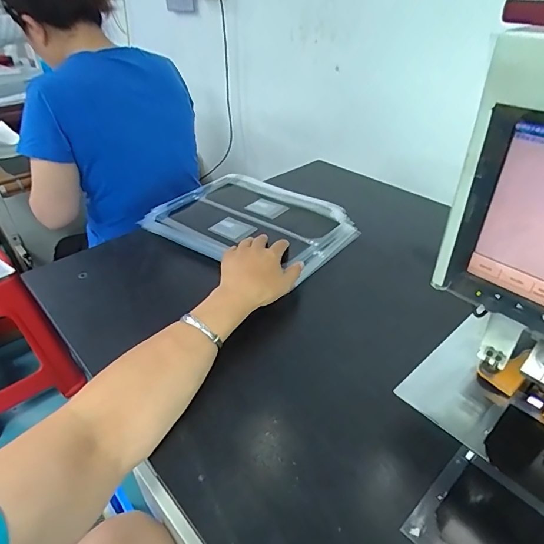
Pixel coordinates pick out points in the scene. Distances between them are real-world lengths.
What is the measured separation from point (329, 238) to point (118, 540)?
0.479 metres

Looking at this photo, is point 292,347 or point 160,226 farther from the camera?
point 160,226

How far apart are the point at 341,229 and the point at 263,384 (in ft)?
0.993

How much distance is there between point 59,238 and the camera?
1.221 meters

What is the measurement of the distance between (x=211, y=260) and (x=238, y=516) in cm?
37.8

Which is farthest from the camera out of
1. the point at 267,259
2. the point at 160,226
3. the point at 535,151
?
the point at 160,226

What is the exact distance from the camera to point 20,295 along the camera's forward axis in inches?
41.71

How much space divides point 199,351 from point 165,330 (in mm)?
45

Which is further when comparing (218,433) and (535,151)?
(218,433)

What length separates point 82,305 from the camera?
1.868ft

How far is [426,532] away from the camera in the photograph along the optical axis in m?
0.321

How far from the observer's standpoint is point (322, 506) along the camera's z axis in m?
0.344

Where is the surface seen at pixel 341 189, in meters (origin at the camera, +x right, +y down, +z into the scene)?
(0.159, -0.187, 0.904)

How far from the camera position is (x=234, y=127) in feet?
5.153

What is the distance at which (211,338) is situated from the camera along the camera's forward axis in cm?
43.7

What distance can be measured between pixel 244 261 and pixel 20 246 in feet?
3.640

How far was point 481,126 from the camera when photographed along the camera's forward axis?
0.278 m

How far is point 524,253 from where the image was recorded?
0.295m

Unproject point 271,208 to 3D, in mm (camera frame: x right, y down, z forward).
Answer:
(-2, -115, 714)

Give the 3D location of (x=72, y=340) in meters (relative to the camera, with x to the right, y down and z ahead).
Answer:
(-0.278, 0.095, 0.553)

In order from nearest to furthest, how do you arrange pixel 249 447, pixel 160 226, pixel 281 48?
pixel 249 447 < pixel 160 226 < pixel 281 48

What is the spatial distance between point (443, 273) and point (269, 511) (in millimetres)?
255

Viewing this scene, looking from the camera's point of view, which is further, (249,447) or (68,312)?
(68,312)
